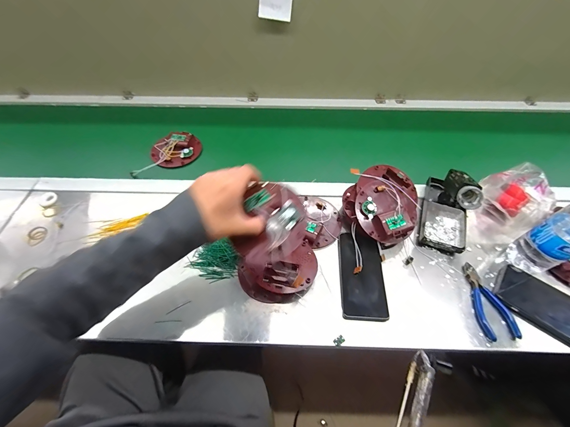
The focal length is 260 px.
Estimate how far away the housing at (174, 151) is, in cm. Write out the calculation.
Edge pixels: (150, 150), (202, 150)
Actual size parallel to the image plane ≈ 13.0 cm
Size in the image = 202 - 150 = 52 px
Distance from the camera = focal length · actual size / size in the image = 260 · 13.0 / 52 = 65.0 cm
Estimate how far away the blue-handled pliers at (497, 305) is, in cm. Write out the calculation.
Edge pixels: (467, 262), (513, 339)
Actual size parallel to the image plane ≈ 15.5 cm
Size in the image = √((513 - 467)² + (339 - 262)²) = 90 px
Distance from the camera = focal length · actual size / size in the image = 260 · 15.5 / 90 = 44.8 cm
